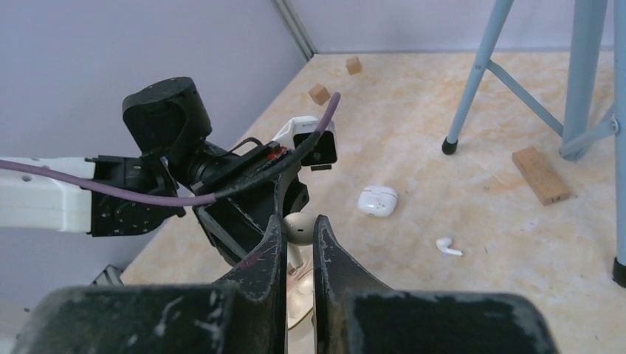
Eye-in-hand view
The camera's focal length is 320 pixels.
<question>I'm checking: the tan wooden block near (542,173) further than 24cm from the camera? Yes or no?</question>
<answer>Yes.</answer>
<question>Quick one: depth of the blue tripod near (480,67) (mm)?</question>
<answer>323mm.</answer>
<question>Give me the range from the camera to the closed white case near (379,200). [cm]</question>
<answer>43.6cm.</answer>
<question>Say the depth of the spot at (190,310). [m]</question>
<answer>0.033m.</answer>
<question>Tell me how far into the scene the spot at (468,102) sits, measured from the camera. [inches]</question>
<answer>14.4in.</answer>
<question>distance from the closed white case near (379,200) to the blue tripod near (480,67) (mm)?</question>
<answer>200mm.</answer>
